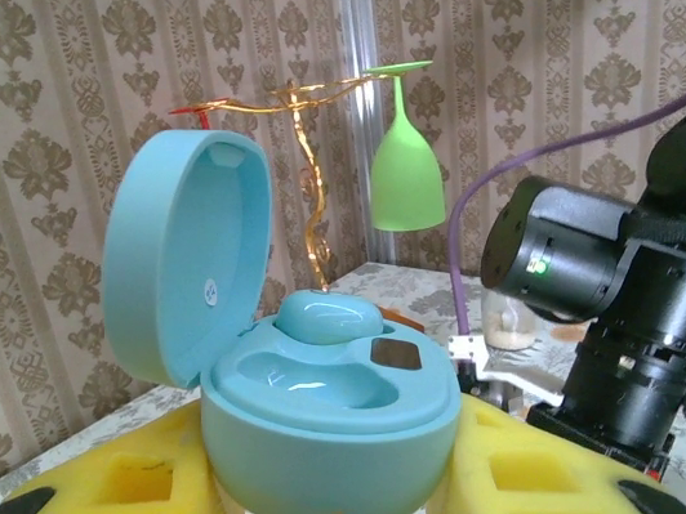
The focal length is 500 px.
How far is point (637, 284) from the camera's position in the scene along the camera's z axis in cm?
27.6

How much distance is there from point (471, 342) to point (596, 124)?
20.64 inches

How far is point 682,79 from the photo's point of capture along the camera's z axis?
0.637m

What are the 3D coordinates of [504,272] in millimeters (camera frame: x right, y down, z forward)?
(87, 8, 273)

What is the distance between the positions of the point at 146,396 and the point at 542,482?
620 millimetres

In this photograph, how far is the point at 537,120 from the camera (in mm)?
758

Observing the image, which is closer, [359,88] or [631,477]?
[631,477]

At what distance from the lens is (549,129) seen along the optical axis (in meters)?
0.751

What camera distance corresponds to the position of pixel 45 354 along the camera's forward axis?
0.535 m

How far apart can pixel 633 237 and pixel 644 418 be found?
0.098 metres

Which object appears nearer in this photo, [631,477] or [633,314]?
[631,477]

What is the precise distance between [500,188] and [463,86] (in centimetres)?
17.6

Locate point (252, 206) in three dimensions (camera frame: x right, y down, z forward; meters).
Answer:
(-0.019, -0.010, 0.102)

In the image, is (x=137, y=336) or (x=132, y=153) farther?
(x=132, y=153)

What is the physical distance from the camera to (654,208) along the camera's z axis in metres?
0.287

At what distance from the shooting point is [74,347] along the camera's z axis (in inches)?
21.99

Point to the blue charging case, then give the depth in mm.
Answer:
(334,438), 59 mm

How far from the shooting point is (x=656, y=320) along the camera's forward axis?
0.884ft
